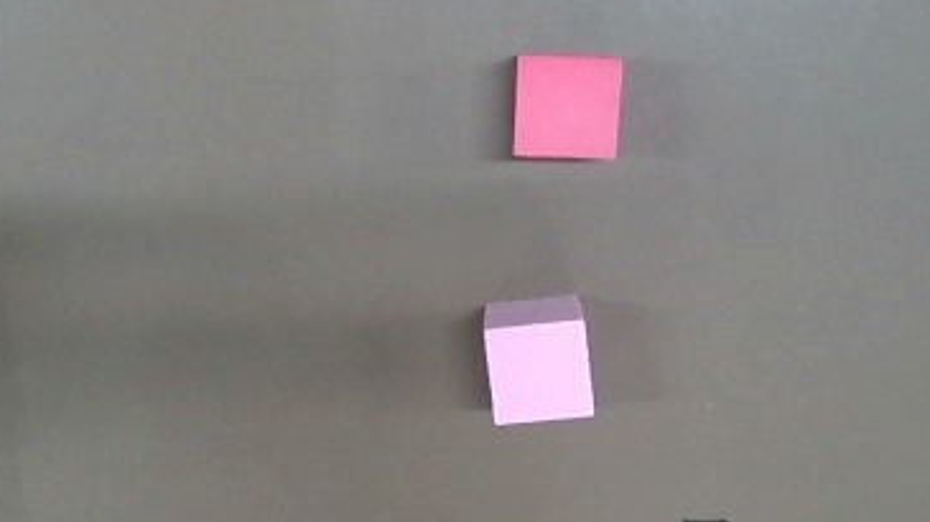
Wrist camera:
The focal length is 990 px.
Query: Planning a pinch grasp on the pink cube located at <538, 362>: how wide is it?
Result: About 59 millimeters
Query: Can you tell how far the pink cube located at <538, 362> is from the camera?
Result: About 588 millimeters
